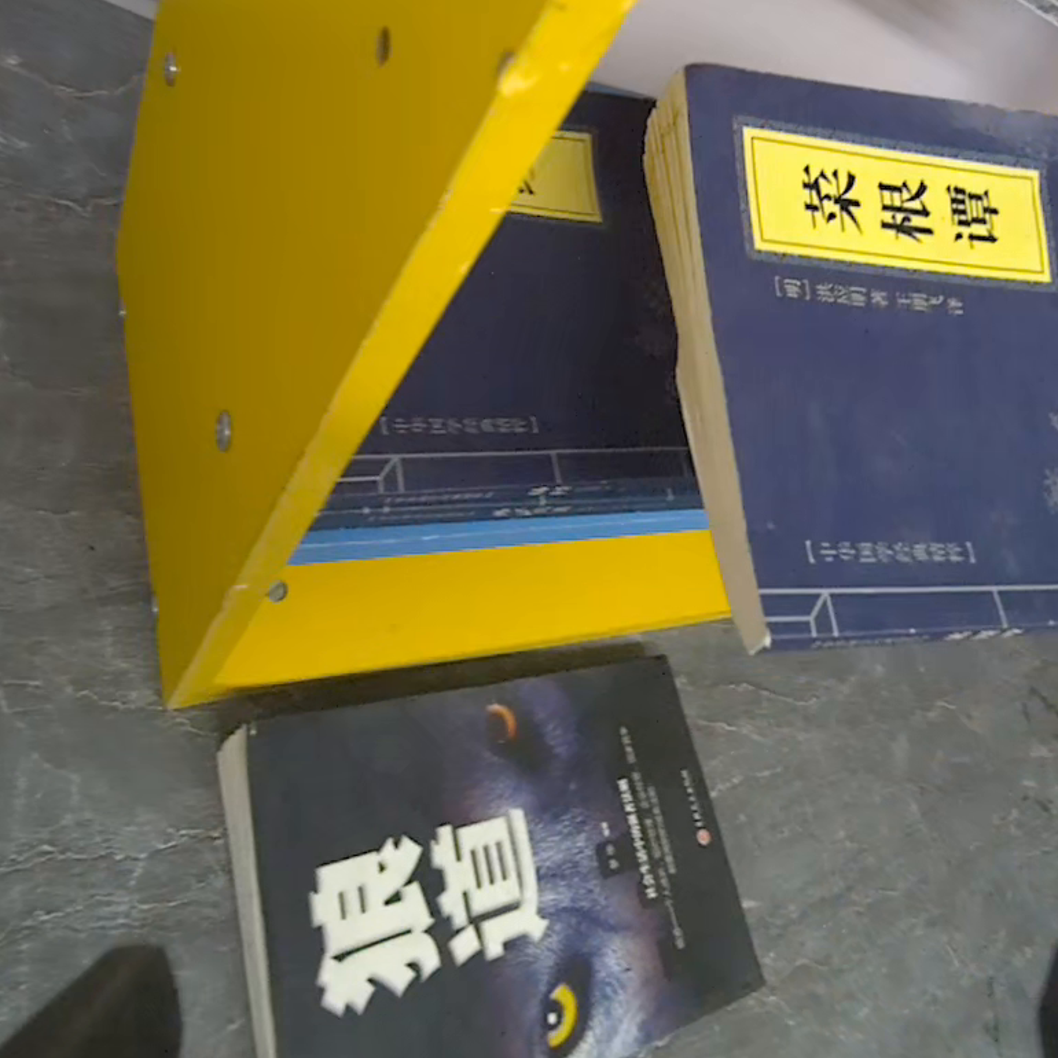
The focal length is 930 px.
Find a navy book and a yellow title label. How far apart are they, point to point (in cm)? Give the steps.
Navy book: at (976, 294), depth ≈ 23.7 cm
Yellow title label: at (847, 202), depth ≈ 22.9 cm
Gap in the image plane ≈ 4.0 cm
Depth gap = 23.7 - 22.9 = 0.8 cm
Total distance = √(gap in the image plane² + depth gap²) = √(4.0² + 0.8²) = 4.1 cm
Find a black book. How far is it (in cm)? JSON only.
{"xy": [489, 907], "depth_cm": 36.2}
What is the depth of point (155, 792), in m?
0.34
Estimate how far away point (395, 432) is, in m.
0.25
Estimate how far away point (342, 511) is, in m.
0.24
